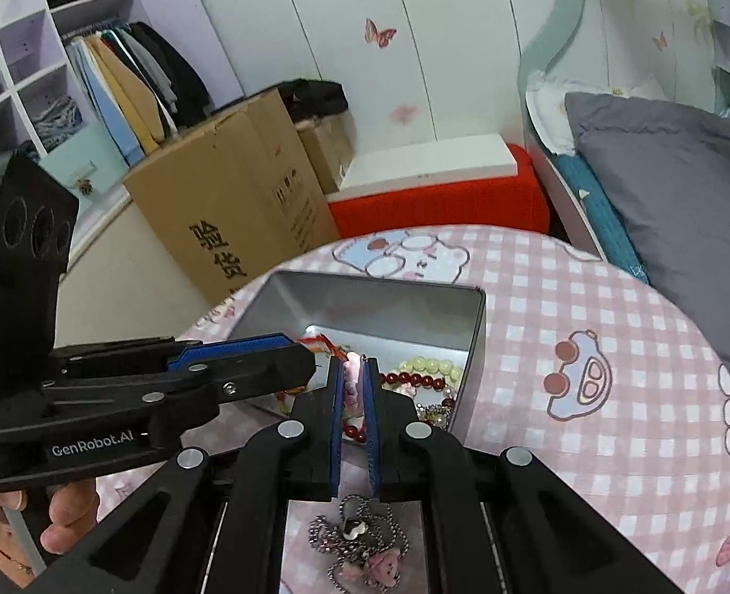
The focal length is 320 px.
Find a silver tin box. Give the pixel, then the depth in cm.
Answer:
(475, 344), 14.0 cm

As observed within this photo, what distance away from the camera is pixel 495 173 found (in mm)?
956

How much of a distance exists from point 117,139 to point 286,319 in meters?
1.019

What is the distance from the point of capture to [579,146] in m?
0.751

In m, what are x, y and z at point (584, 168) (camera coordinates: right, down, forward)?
(0.642, -0.364, 0.731)

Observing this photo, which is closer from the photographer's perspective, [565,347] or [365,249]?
[565,347]

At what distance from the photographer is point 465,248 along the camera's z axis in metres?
0.268

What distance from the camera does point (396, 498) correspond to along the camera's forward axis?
0.228ft

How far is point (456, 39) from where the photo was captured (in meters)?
0.866

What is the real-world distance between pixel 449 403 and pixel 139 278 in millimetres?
977

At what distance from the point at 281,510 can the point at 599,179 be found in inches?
37.90

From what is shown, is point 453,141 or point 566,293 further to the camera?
point 453,141

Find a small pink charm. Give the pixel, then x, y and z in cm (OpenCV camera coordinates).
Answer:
(352, 381), at (-0.5, 3.2, 12.1)

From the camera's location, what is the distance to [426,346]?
21.7 centimetres

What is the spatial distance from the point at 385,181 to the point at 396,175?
4.5cm

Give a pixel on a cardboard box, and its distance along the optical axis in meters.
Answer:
(231,197), 0.710 meters

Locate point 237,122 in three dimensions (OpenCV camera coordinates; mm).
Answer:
(-289, -398, 627)

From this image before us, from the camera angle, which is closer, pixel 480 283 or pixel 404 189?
pixel 480 283

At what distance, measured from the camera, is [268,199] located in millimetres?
739

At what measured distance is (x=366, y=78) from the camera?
3.431ft

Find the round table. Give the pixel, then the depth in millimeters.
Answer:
[588,365], 171 millimeters
